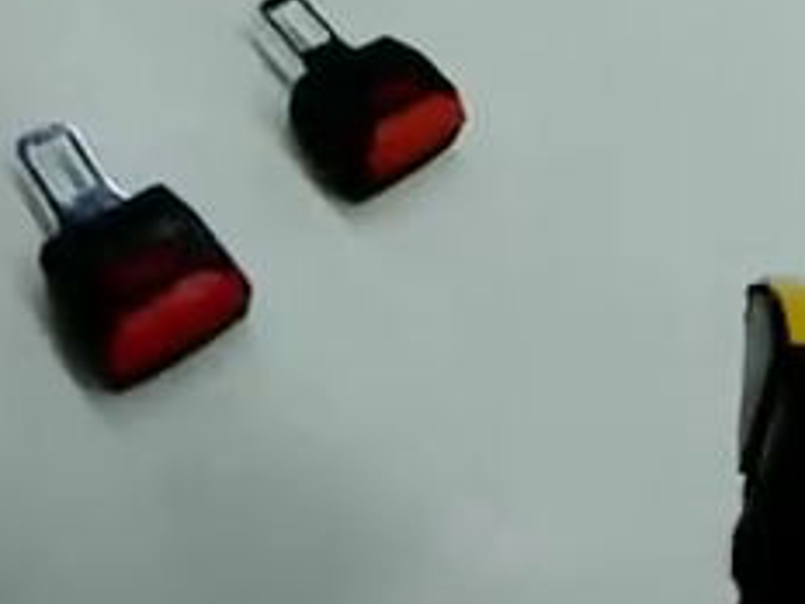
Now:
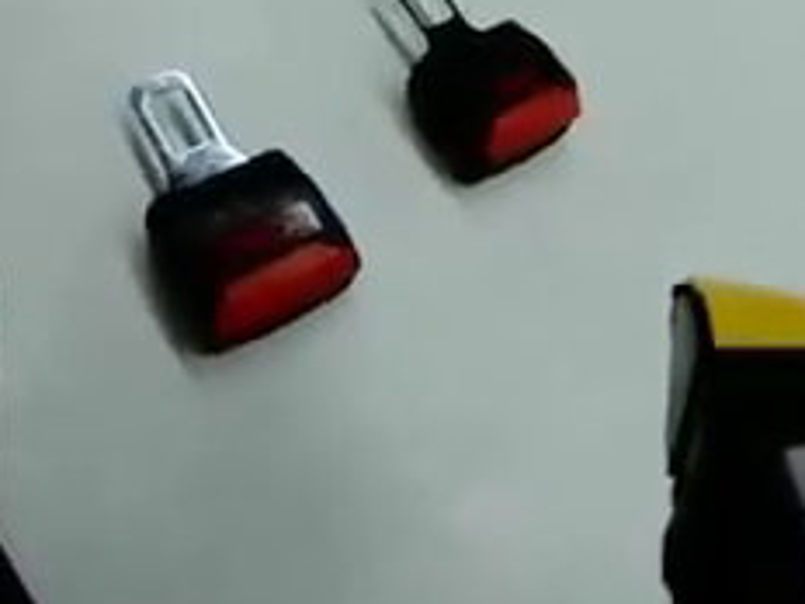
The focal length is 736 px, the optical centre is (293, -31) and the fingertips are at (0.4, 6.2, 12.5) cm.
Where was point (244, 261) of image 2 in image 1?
[137, 297]
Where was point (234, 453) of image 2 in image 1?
[151, 487]
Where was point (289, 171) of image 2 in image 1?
[174, 206]
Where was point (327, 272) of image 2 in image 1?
[219, 302]
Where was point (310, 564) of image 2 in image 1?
[243, 593]
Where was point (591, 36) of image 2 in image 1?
[477, 43]
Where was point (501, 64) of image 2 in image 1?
[380, 79]
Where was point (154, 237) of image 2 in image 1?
[50, 279]
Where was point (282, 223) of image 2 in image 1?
[172, 257]
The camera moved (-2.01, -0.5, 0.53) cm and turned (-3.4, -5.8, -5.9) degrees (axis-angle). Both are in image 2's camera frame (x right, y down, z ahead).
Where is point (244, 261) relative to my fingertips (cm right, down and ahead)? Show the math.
In image 1: (137, 297)
Lens distortion: too large to triangulate
Estimated depth ~ 18.5 cm
Right of the camera ~ -1.3 cm
Down from the camera ~ 7.8 cm
Offset = (right, down, depth) - fingertips = (-1.3, 7.8, 18.5) - (0.4, 6.2, 12.5) = (-1.7, 1.6, 6.0) cm
Would the fingertips close on that exact spot? no
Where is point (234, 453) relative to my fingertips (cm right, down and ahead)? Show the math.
In image 1: (151, 487)
Lens distortion: too large to triangulate
Estimated depth ~ 16.9 cm
Right of the camera ~ -1.6 cm
Down from the camera ~ 13.2 cm
Offset = (right, down, depth) - fingertips = (-1.6, 13.2, 16.9) - (0.4, 6.2, 12.5) = (-2.0, 7.0, 4.4) cm
Would the fingertips close on that exact spot? no
